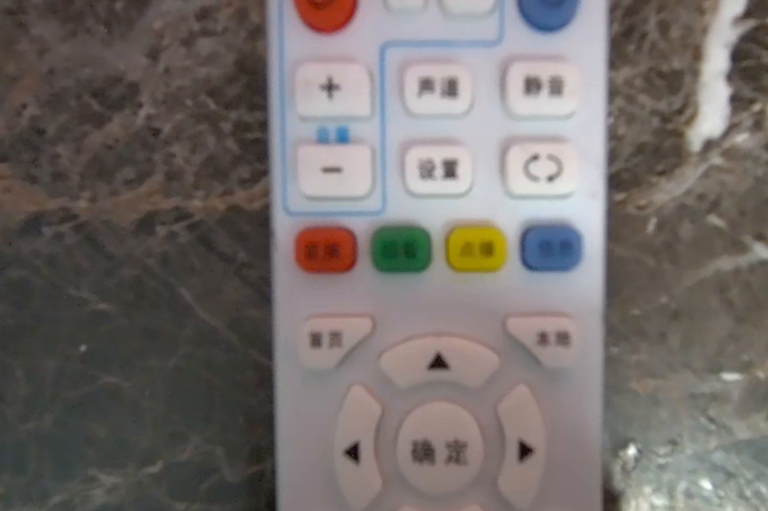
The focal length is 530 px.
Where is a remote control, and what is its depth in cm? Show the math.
Location: (436, 8)
Edges: (274, 324), (603, 324)
Size in the image = 603 - 274 = 329 px
Actual size ≈ 4.8 cm
Distance from the camera = focal length × actual size / size in the image = 530 × 4.8 / 329 = 7.7 cm
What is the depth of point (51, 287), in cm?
9.3
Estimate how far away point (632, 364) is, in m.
0.095
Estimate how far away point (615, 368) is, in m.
0.095
